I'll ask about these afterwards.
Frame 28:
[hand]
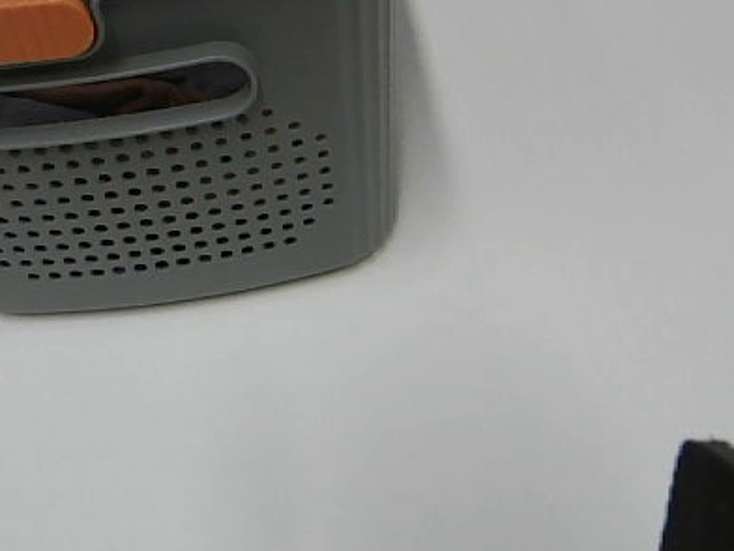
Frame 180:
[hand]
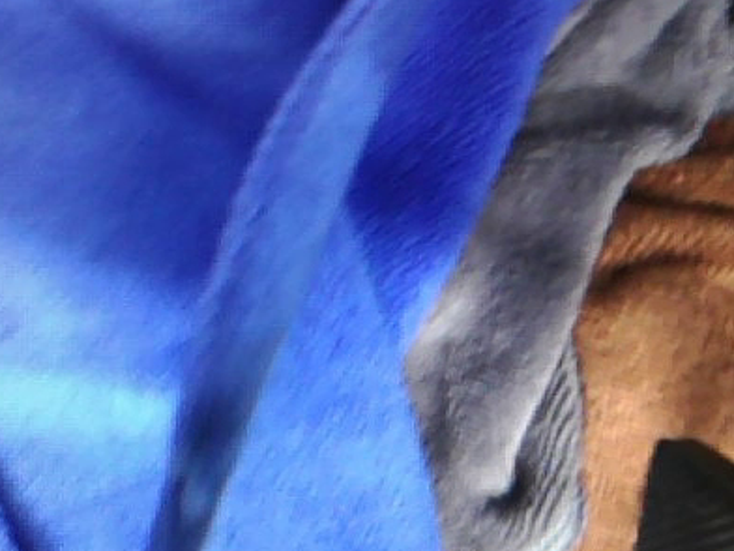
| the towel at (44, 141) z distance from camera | 15.6 centimetres |
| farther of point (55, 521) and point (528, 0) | Point (55, 521) |
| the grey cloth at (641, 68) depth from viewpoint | 15.6 centimetres |
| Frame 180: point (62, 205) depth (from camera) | 15.9 centimetres |
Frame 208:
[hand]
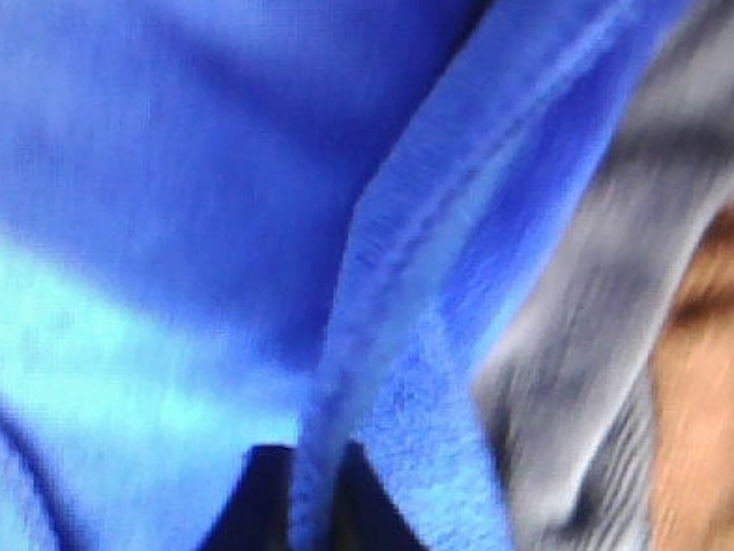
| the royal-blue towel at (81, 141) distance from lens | 15.0 centimetres |
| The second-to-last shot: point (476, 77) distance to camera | 14.3 centimetres |
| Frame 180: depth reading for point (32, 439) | 17.1 centimetres |
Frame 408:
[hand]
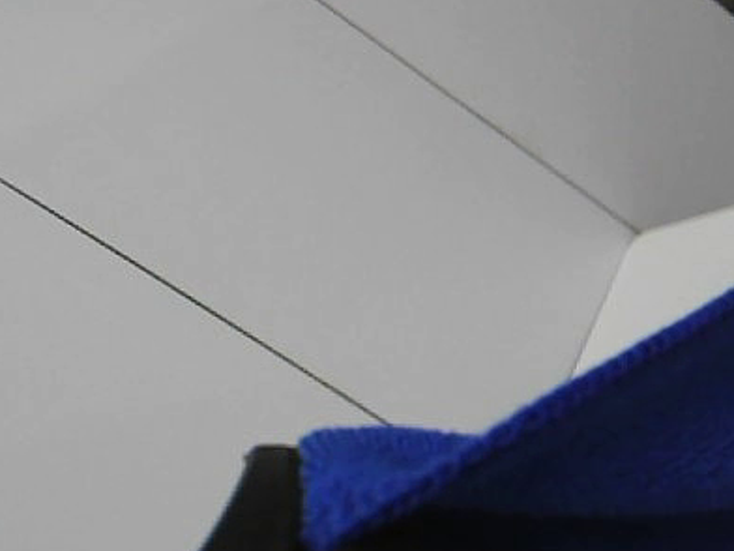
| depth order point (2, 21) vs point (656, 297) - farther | Point (656, 297) |
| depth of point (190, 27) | 101.5 centimetres |
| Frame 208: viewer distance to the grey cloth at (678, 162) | 15.2 centimetres |
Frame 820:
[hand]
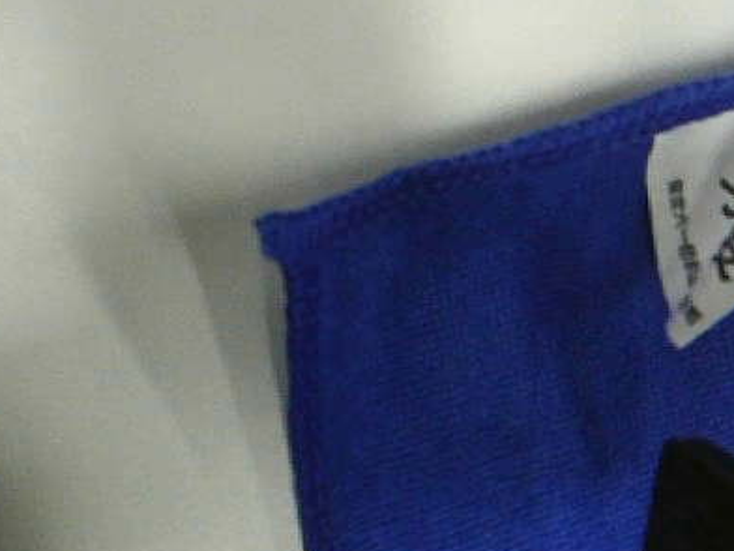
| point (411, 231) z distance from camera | 12.7 centimetres |
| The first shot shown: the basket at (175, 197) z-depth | 38.9 centimetres |
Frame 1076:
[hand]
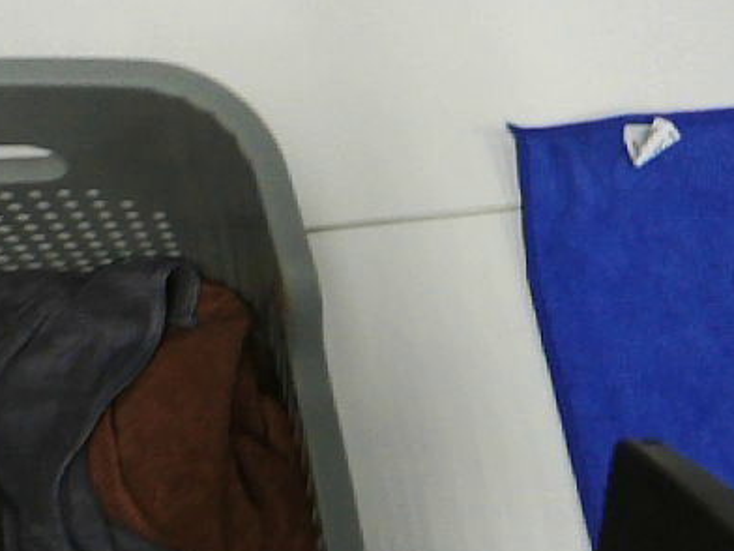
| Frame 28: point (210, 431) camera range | 41.0 centimetres |
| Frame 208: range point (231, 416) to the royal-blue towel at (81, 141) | 5.7 centimetres |
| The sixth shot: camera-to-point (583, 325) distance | 44.2 centimetres |
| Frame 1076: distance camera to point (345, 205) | 45.0 centimetres |
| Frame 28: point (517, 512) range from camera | 38.0 centimetres |
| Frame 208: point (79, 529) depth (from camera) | 17.2 centimetres |
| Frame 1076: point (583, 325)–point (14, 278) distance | 25.9 centimetres |
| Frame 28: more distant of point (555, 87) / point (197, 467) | Point (555, 87) |
